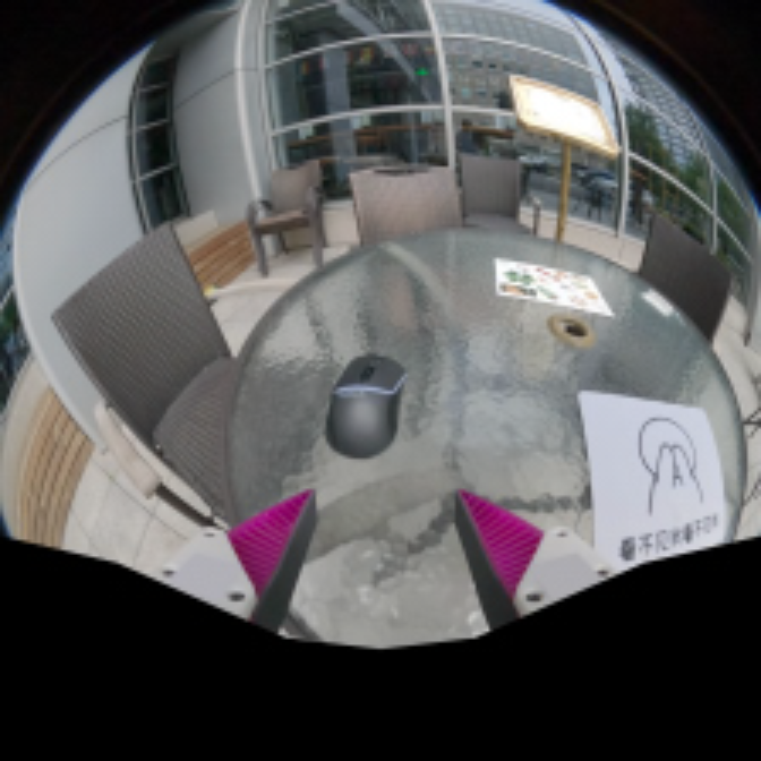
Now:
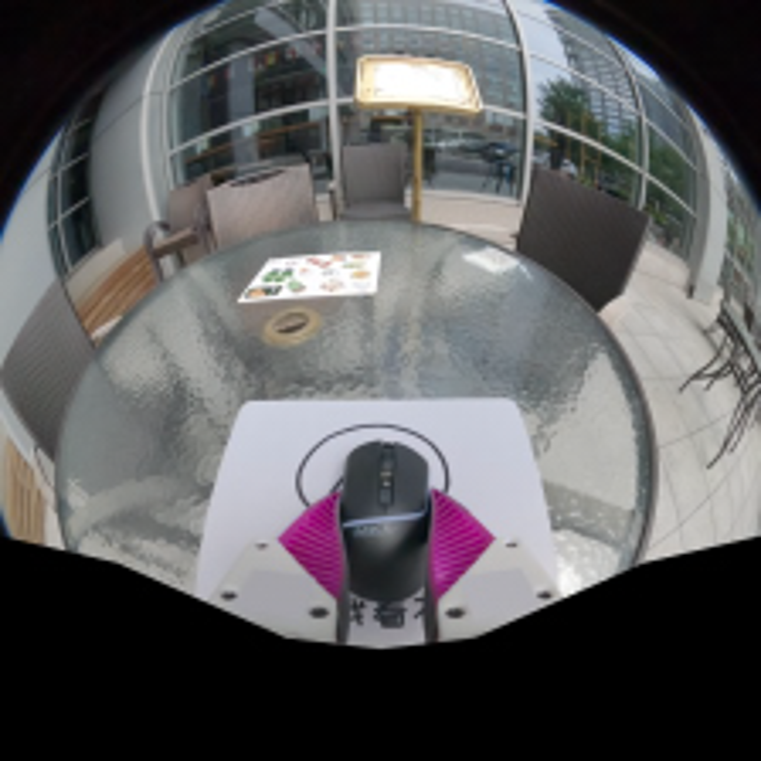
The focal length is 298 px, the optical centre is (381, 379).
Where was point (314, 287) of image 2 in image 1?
[564, 298]
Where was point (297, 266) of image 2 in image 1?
[532, 273]
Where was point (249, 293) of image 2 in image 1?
[504, 288]
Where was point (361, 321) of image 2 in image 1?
[621, 339]
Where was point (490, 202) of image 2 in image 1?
[587, 227]
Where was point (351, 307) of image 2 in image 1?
[602, 325]
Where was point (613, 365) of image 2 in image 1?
[729, 397]
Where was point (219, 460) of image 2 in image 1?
[582, 442]
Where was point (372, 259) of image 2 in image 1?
[589, 283]
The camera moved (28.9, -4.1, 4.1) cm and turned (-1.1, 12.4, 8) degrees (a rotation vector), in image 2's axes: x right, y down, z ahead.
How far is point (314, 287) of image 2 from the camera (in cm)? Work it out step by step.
Match in image 1: (564, 298)
Lens distortion: too large to triangulate
Estimated depth ~ 42.4 cm
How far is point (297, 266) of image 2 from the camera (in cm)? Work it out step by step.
Match in image 1: (532, 273)
Lens distortion: too large to triangulate
Estimated depth ~ 48.1 cm
